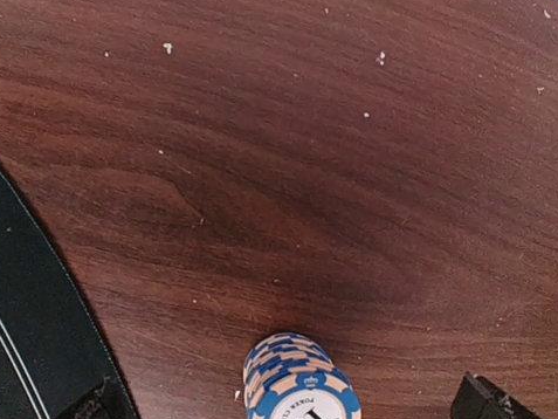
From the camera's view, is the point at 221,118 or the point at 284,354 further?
the point at 221,118

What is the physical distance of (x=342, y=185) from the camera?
0.622ft

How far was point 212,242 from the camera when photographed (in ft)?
0.585

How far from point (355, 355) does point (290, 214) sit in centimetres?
7.6

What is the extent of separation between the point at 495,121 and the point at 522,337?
0.429 feet

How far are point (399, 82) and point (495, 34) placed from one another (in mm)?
90

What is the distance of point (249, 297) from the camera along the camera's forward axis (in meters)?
0.179

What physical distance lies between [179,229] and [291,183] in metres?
0.056

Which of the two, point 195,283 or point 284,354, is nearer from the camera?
point 284,354

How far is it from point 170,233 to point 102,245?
33 millimetres

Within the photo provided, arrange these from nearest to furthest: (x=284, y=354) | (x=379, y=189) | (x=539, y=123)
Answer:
(x=284, y=354), (x=379, y=189), (x=539, y=123)

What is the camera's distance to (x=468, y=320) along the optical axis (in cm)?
19.4

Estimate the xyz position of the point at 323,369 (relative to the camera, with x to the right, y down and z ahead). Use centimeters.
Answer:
(1.6, 5.7, 13.4)

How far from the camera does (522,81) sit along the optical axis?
0.214m

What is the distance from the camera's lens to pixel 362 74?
7.74 inches

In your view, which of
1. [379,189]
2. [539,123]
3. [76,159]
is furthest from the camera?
[539,123]

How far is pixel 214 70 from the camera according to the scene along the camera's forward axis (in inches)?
7.30

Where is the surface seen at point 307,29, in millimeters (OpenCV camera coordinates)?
(15, -95, 195)

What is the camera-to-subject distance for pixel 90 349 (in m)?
0.163

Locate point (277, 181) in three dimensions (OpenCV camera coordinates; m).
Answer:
(-0.001, -0.013, 0.185)

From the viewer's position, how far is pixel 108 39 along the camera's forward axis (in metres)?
0.179

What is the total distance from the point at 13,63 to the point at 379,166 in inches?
7.96

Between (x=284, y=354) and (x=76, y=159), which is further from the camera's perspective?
(x=76, y=159)
